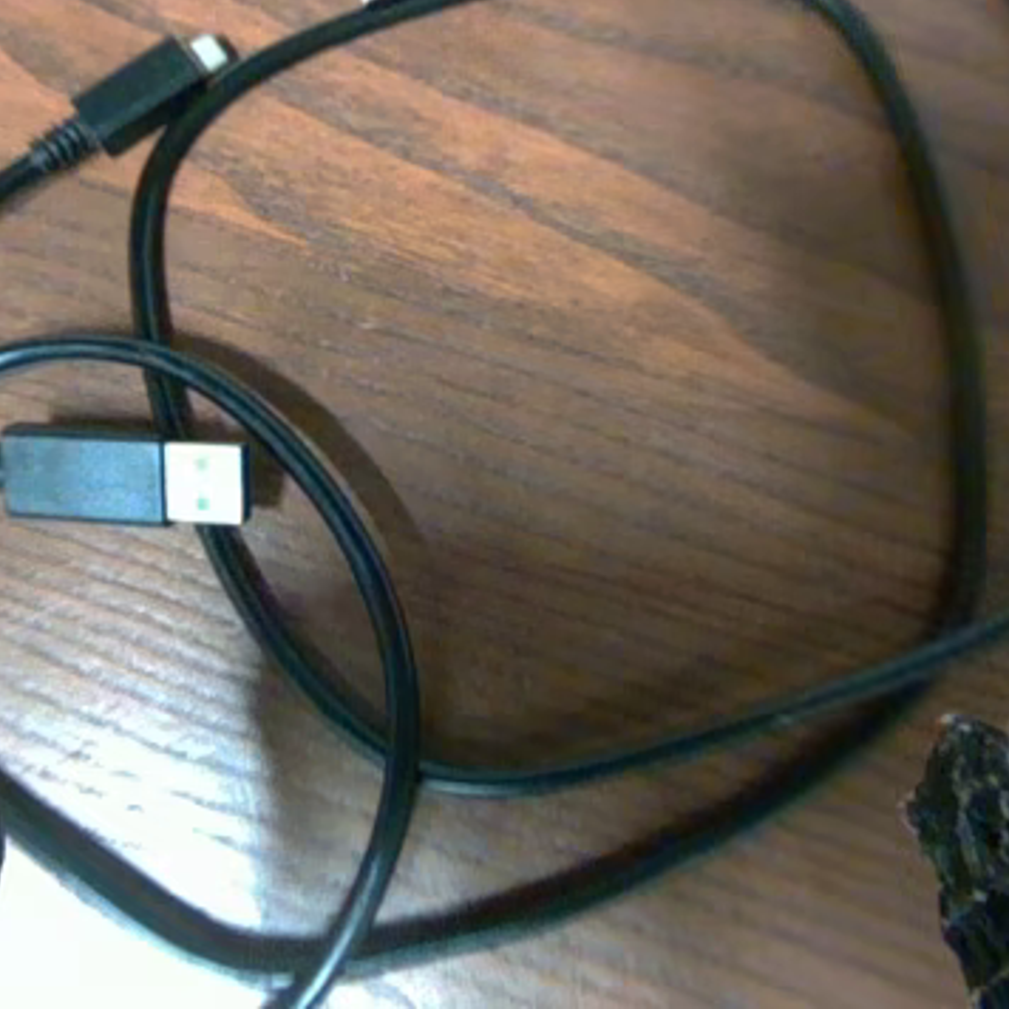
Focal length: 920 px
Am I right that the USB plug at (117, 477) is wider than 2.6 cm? no
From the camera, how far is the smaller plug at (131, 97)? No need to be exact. roughly 15 cm
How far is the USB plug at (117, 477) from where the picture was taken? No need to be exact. roughly 14 cm
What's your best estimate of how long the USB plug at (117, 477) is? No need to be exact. roughly 4 cm
